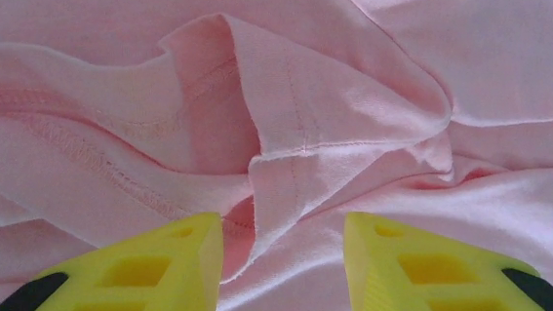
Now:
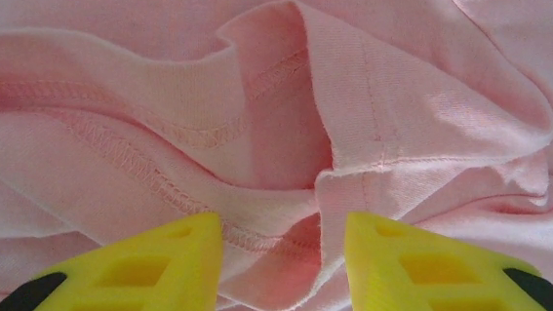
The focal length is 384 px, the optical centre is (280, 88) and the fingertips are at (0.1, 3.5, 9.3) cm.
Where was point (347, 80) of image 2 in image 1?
[271, 79]
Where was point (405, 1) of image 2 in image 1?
[320, 12]
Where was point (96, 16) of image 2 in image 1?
[50, 31]
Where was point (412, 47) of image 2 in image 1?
[327, 50]
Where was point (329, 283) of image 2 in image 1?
[268, 257]
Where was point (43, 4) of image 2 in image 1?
[2, 22]
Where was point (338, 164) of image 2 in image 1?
[265, 149]
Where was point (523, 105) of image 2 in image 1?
[423, 96]
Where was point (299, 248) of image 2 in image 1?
[237, 225]
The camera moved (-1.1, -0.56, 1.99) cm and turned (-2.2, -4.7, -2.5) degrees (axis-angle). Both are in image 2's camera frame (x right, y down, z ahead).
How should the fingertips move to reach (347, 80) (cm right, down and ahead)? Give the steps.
Same point in image 1: (271, 79)
Lens distortion: small
Without the rotation = (271, 79) rotated by (2.2, 4.7, 2.5) degrees = (303, 65)
Parallax in x = 303 − 347 = -44 px
Pixels from centre = 303 − 280 = 23 px
Depth = (focal length × move right − pixels from centre × move ahead) ÷ parallax = (384 × (-1.1) − 23 × 1.99) ÷ (-44) = (-422.4 − 45.77) ÷ (-44) = -468.17 ÷ (-44) = 10.6 cm
Right of the camera = (x − centre x) × depth ÷ focal length = (347 − 280) × 10.6 ÷ 384 = 1.8 cm
Down from the camera = (y − centre y) × depth ÷ focal length = (80 − 88) × 10.6 ÷ 384 = -0.2 cm
From the fingertips = (right, down, depth) − fingertips = (1.8, -0.2, 10.6) − (0.1, 3.5, 9.3) = (1.7, -3.7, 1.3) cm
If I closed now, would that point be between the fingertips? no
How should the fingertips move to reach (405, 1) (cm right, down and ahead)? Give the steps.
Same point in image 1: (320, 12)
Lens distortion: small
Without the rotation = (320, 12) rotated by (2.2, 4.7, 2.5) degrees = (356, -2)
Parallax in x = 356 − 405 = -49 px
Pixels from centre = 356 − 280 = 76 px
Depth = (focal length × move right − pixels from centre × move ahead) ÷ parallax = (384 × (-1.1) − 76 × 1.99) ÷ (-49) = (-422.4 − 151.24) ÷ (-49) = -573.64 ÷ (-49) = 11.7 cm
Right of the camera = (x − centre x) × depth ÷ focal length = (405 − 280) × 11.7 ÷ 384 = 3.8 cm
Down from the camera = (y − centre y) × depth ÷ focal length = (1 − 88) × 11.7 ÷ 384 = -2.7 cm
From the fingertips = (right, down, depth) − fingertips = (3.8, -2.7, 11.7) − (0.1, 3.5, 9.3) = (3.7, -6.2, 2.4) cm
If I closed now, would that point be between the fingertips? no
